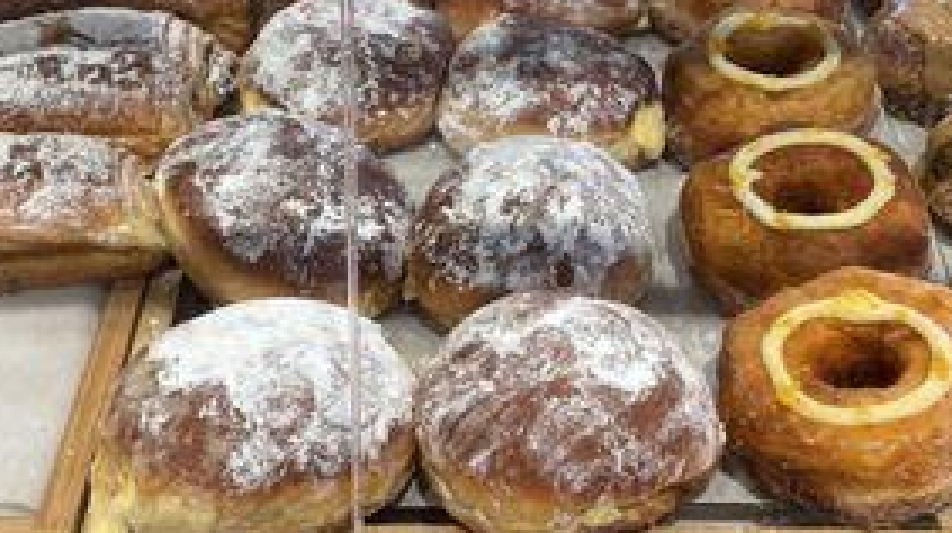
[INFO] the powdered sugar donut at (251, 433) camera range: 67 cm
